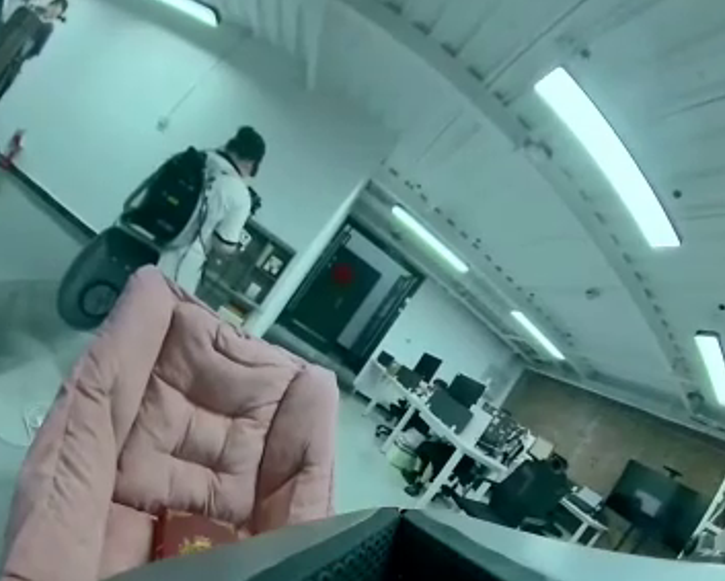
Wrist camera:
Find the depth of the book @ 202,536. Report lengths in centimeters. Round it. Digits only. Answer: 47
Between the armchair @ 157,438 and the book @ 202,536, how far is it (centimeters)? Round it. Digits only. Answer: 24
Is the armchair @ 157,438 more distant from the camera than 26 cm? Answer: Yes.
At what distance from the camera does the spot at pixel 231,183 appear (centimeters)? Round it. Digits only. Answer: 134
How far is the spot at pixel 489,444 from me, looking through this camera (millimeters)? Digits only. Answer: 2308
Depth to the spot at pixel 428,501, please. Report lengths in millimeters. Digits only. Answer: 2184
